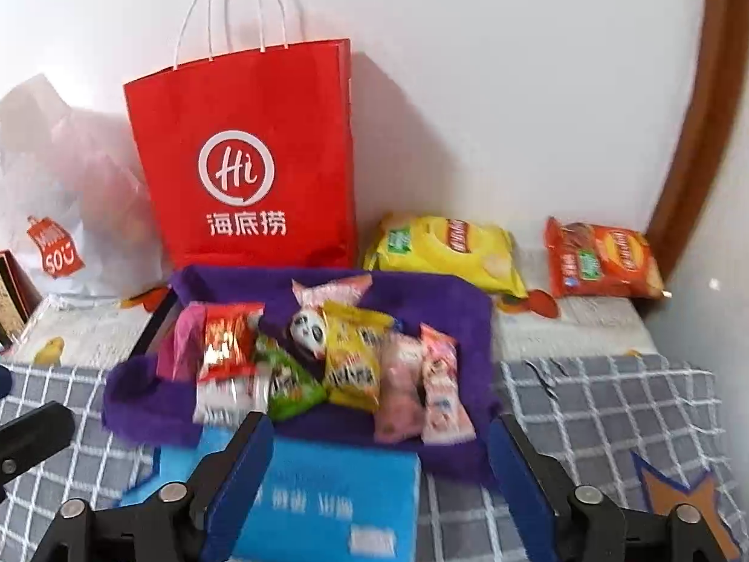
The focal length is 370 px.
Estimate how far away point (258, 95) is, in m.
0.28
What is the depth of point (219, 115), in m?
0.29
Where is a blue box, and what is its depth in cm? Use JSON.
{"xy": [326, 516], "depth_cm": 19.8}
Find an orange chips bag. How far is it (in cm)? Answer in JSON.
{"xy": [604, 262], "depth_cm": 43.1}
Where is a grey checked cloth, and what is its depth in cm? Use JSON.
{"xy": [586, 407], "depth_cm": 31.3}
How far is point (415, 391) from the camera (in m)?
0.30
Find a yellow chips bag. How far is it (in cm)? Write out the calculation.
Position in the image: (447, 253)
Edges: (376, 236), (516, 264)
Size in the image = √((516 - 376)² + (264 - 236)²) = 143 px
True size ≈ 17.3 cm
Distance = focal length × true size / size in the image = 370 × 17.3 / 143 = 44.8 cm
